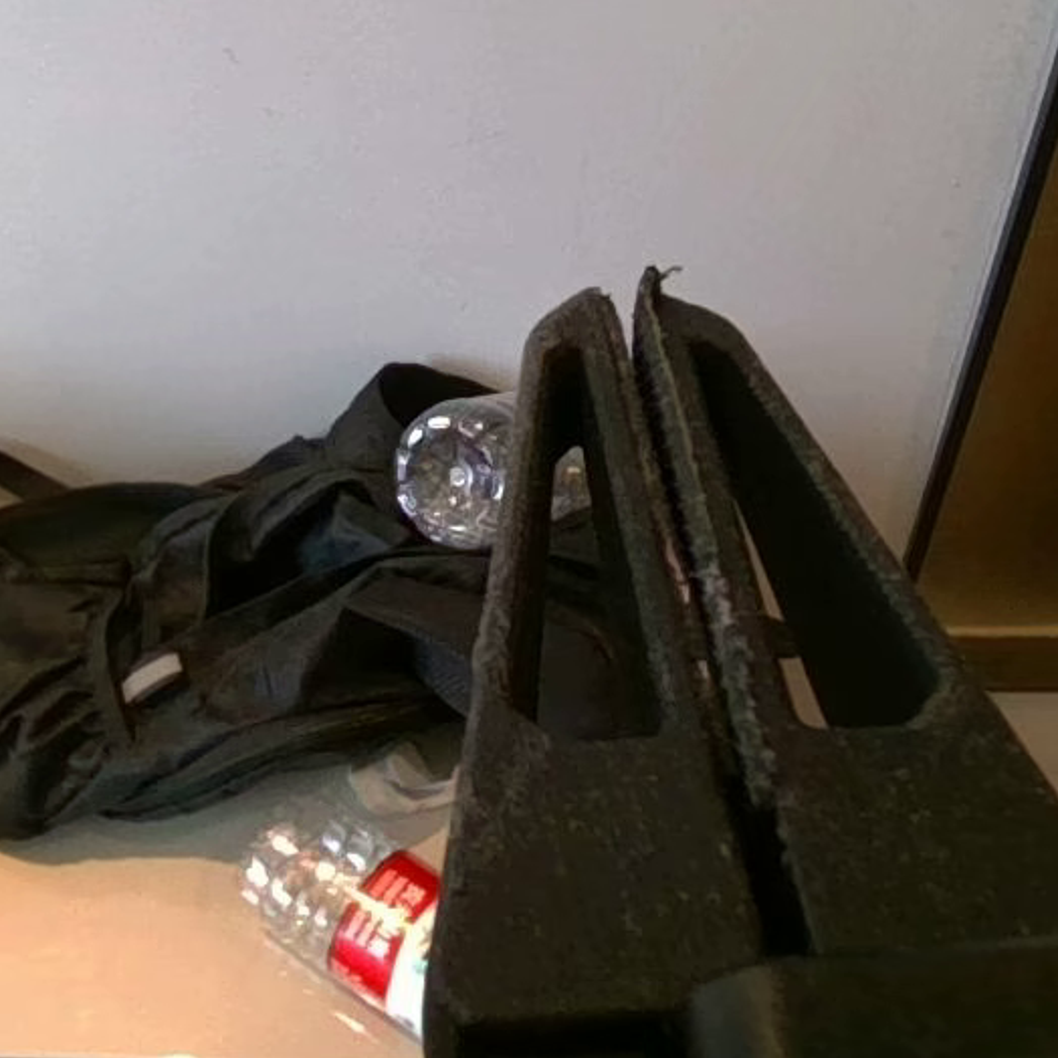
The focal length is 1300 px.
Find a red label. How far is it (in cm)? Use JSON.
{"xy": [398, 891], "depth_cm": 62.2}
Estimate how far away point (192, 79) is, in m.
0.68
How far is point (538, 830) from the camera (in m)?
0.08
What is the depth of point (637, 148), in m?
0.70
